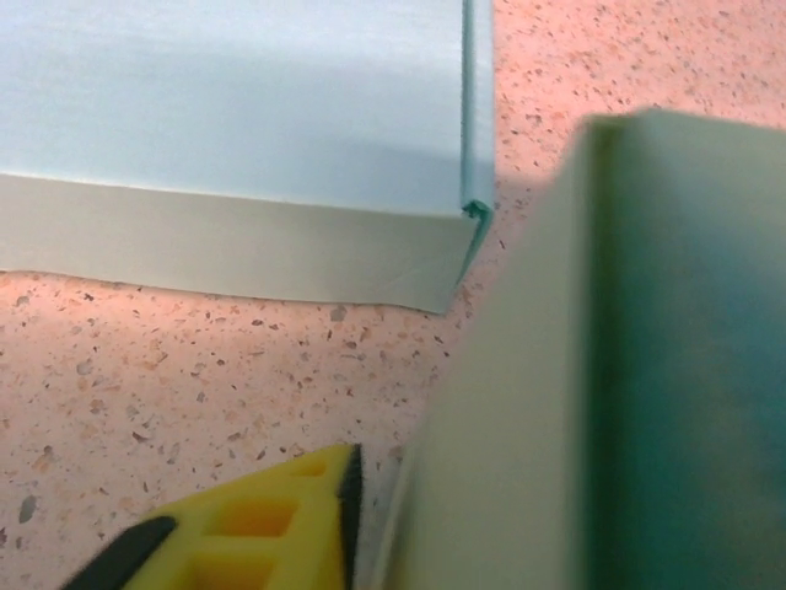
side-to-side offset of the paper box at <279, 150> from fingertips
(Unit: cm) 2.7 cm left.
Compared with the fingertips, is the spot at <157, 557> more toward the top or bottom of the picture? Bottom.
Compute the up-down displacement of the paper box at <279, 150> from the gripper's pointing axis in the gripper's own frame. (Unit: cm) 5.3 cm up.
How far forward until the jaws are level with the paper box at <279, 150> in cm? Roughly 4.0 cm.
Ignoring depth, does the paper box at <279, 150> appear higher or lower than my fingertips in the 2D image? Higher.
